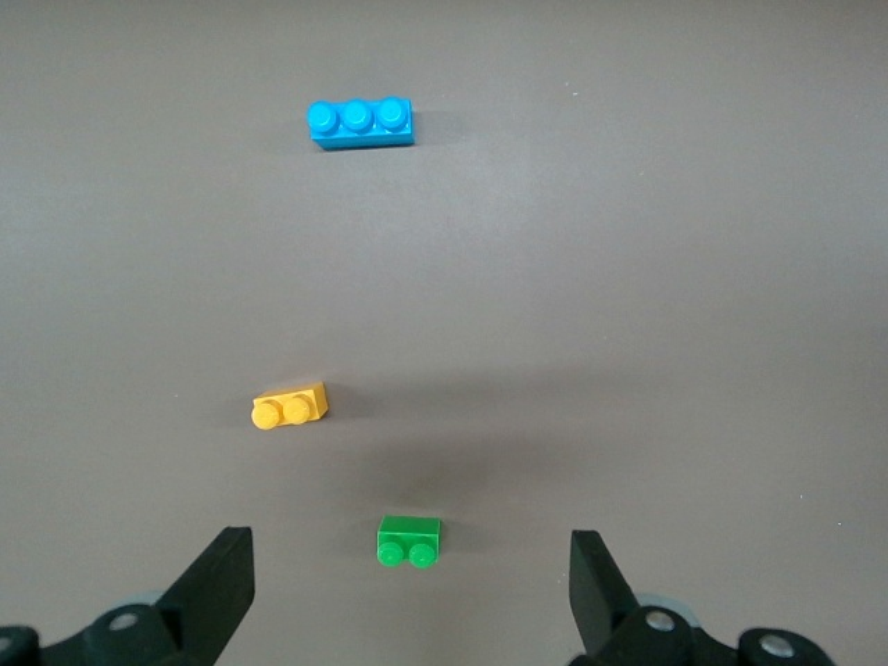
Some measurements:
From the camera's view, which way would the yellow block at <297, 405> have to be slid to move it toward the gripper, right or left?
right
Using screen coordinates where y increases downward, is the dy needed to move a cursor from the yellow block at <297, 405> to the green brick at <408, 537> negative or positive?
positive
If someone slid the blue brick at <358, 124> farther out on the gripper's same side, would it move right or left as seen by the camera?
left
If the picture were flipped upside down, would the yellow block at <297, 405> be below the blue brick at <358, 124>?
no
